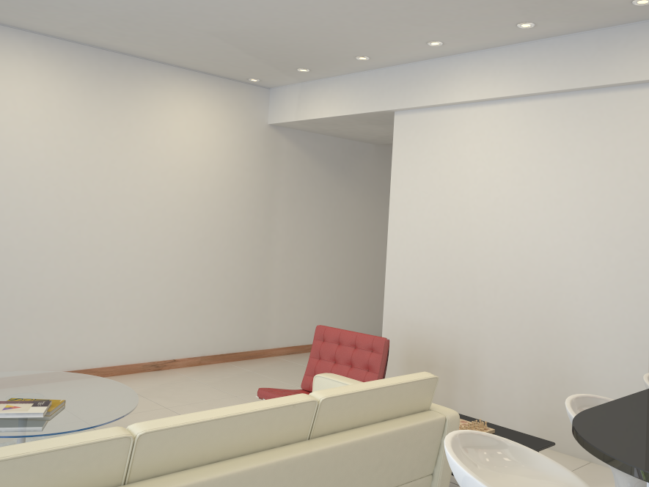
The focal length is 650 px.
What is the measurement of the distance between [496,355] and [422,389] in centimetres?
249

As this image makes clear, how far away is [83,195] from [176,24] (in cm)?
196

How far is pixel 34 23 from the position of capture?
219 inches

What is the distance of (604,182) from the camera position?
4739mm

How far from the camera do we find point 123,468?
84.3 inches

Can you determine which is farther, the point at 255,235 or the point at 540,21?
the point at 255,235

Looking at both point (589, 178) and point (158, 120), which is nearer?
point (589, 178)

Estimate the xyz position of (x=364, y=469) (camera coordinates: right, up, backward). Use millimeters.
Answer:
(169, -951, -2821)

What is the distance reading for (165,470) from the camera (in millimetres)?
2257

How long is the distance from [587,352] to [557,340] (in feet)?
0.81

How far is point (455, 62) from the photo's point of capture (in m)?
5.65

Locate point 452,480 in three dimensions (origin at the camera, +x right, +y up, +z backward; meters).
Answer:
(0.83, -1.54, -4.33)

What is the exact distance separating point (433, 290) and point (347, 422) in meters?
3.22

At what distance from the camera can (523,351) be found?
522 cm

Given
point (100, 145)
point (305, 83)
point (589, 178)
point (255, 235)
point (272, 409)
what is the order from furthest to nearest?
point (255, 235) → point (305, 83) → point (100, 145) → point (589, 178) → point (272, 409)

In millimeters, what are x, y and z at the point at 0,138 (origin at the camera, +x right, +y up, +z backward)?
(-2836, 924, -5718)

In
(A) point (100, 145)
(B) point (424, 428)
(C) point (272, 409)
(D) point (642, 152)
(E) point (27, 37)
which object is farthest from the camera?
(A) point (100, 145)

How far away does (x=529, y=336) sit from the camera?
5184 mm

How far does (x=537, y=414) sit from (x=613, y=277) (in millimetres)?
1250

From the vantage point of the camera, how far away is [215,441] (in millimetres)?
2357

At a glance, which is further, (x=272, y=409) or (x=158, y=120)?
(x=158, y=120)

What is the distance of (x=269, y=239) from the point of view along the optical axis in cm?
778

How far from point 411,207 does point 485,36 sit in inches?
68.7
